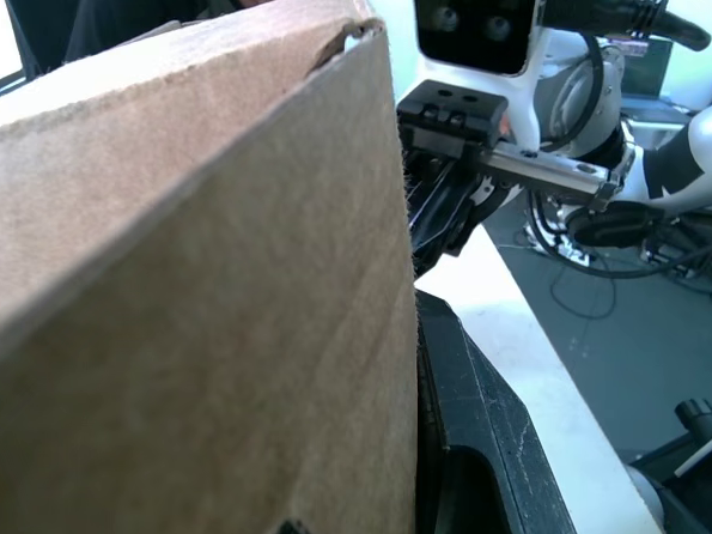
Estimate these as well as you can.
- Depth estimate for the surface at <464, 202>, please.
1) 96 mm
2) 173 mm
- 2
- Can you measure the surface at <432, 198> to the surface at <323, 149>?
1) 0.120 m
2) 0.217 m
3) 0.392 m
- 1
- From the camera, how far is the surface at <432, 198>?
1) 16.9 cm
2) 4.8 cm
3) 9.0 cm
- 1
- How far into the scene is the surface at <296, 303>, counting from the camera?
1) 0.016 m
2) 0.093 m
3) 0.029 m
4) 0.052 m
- 4
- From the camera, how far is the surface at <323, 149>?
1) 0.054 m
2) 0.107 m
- 1
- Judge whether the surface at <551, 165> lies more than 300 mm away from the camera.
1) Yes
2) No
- 2
